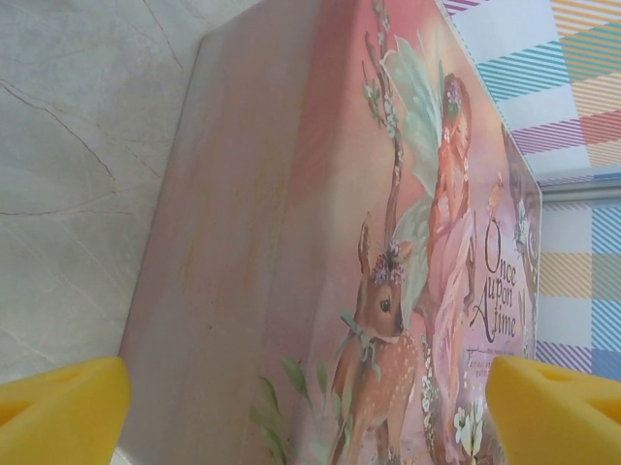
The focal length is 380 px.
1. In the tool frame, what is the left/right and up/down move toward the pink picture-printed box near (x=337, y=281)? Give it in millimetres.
right 7 mm; up 23 mm
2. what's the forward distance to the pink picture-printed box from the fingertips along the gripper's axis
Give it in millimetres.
8 mm
